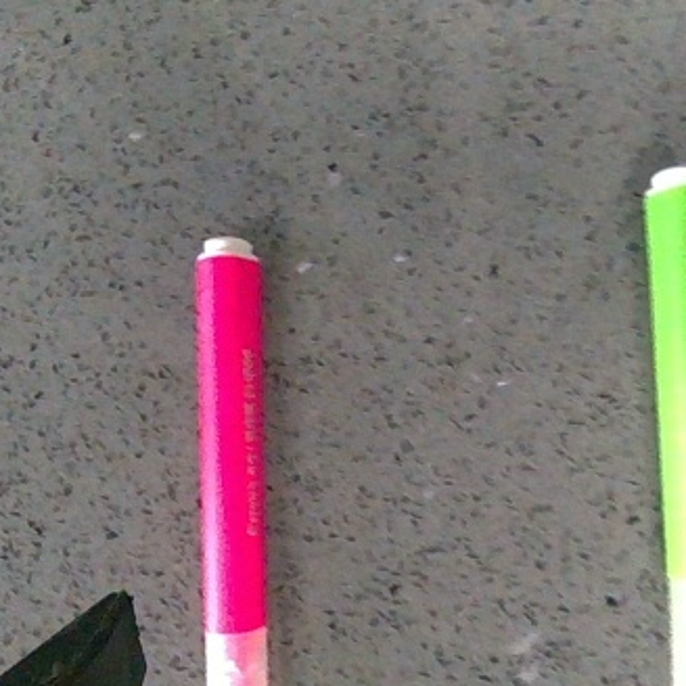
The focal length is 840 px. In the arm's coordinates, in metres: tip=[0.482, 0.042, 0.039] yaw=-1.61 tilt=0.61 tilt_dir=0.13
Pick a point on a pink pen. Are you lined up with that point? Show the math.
Pink pen: at (226, 266)
Spot straight below the gripper: (480, 559)
Offset right in the picture ≈ -0.062 m
Offset up in the picture ≈ 0.070 m
Picture right, in the arm's axes = (cos(yaw), sin(yaw)) = (cos(-1.61), sin(-1.61)) = (-0.039, -0.999)
Picture up, in the arm's axes = (-sin(yaw), cos(yaw)) = (0.999, -0.039)
Move = offset right · picture right + offset up · picture up = -0.062 · (-0.039, -0.999) + 0.070 · (0.999, -0.039) = (0.072, 0.059) m
New position = tip + move = (0.482, 0.042) + (0.072, 0.059) = (0.554, 0.101) m
Distance to move = √(0.072² + 0.059²) = 0.093 m
Lined up (within 0.02 m)? 0.093 ≥ 0.02, so no
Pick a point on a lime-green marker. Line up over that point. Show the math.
Lime-green marker: at (678, 203)
Spot straight below the gripper: (480, 559)
Offset right in the picture ≈ 0.045 m
Offset up in the picture ≈ 0.083 m
Picture right, in the arm's axes = (cos(yaw), sin(yaw)) = (cos(-1.61), sin(-1.61)) = (-0.039, -0.999)
Picture up, in the arm's axes = (-sin(yaw), cos(yaw)) = (0.999, -0.039)
Move = offset right · picture right + offset up · picture up = 0.045 · (-0.039, -0.999) + 0.083 · (0.999, -0.039) = (0.081, -0.048) m
New position = tip + move = (0.482, 0.042) + (0.081, -0.048) = (0.563, -0.006) m
Distance to move = √(0.081² + (-0.048)²) = 0.094 m
Lined up before the move (within 0.02 m)? 0.094 ≥ 0.02, so no
